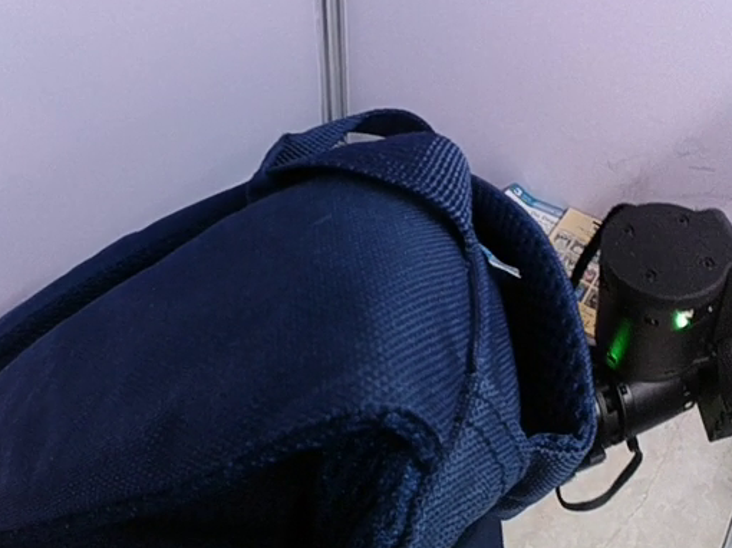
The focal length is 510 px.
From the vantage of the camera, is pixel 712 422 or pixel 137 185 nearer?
pixel 712 422

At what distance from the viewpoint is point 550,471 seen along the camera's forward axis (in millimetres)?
83

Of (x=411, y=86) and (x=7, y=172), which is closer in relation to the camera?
(x=7, y=172)

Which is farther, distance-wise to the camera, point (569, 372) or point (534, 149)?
point (534, 149)

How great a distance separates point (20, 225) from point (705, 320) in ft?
1.966

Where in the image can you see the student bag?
[231,345]

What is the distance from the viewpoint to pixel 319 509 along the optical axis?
0.215 ft

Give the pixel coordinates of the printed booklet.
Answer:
(559, 233)

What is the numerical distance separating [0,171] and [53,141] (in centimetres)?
6.8

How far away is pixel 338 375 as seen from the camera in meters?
0.065

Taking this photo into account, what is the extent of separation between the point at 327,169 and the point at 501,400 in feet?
0.196

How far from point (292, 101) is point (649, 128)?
50.6 centimetres

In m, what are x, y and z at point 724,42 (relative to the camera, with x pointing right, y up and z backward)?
(0.378, 0.235, -0.398)

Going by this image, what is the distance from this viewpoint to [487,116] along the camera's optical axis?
656 mm

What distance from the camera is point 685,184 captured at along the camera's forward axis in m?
0.520

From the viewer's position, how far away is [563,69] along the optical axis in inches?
21.49

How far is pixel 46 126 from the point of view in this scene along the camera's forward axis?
0.447 metres

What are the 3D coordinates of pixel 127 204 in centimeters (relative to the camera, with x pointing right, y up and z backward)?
(-29.6, 8.6, -57.8)

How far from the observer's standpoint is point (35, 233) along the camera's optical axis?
0.487m
